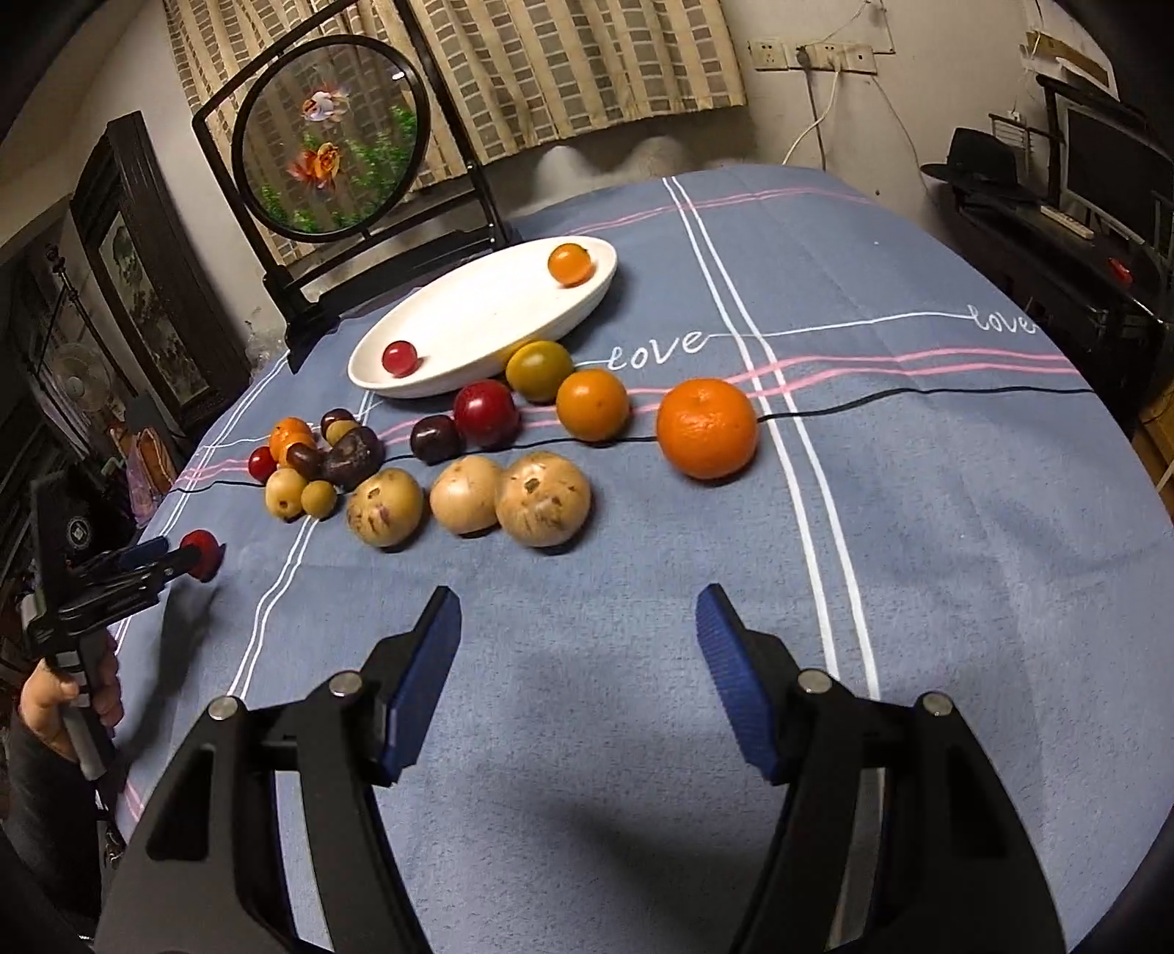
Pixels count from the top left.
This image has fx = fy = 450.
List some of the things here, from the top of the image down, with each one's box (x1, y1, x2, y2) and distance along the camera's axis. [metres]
- white oval plate: [348, 236, 618, 398]; 0.400 m
- orange tomato: [547, 243, 594, 287]; 0.352 m
- dark red round fruit: [382, 341, 419, 378]; 0.350 m
- orange tomato: [555, 368, 630, 443]; 0.221 m
- orange tomato: [656, 379, 758, 481]; 0.180 m
- dark red round fruit: [453, 380, 521, 448]; 0.248 m
- dark red round fruit: [409, 414, 464, 465]; 0.264 m
- orange tomato: [269, 417, 316, 466]; 0.335 m
- dark red round fruit: [286, 443, 324, 481]; 0.283 m
- dark red round fruit: [247, 445, 277, 484]; 0.340 m
- small yellow round fruit: [264, 467, 307, 521]; 0.277 m
- small yellow round fruit: [346, 468, 423, 547]; 0.219 m
- small yellow round fruit: [301, 480, 338, 520]; 0.267 m

